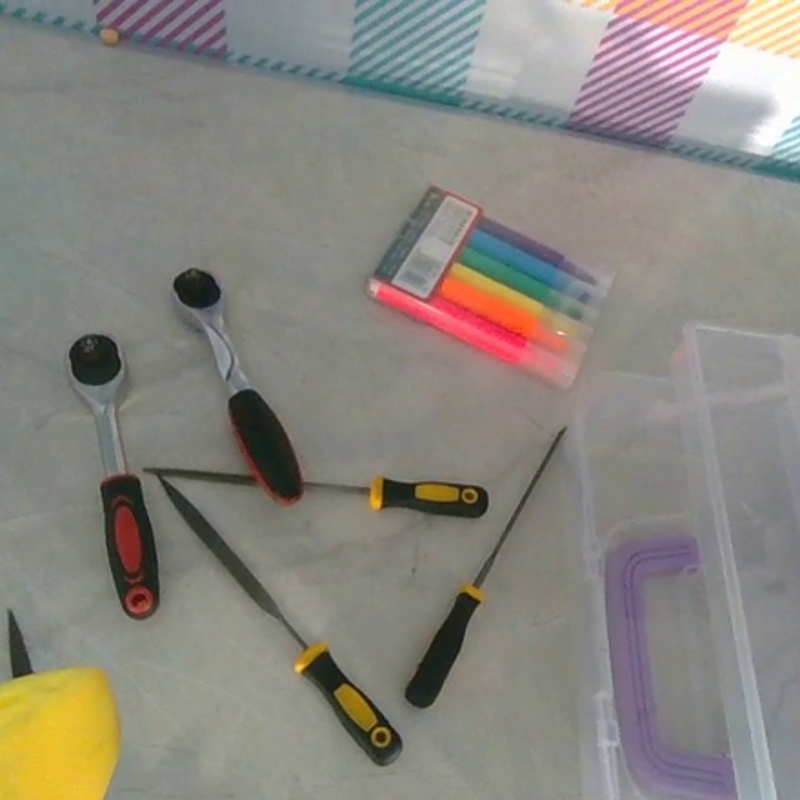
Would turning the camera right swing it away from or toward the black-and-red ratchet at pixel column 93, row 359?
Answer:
away from
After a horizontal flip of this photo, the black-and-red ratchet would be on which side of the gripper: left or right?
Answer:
right
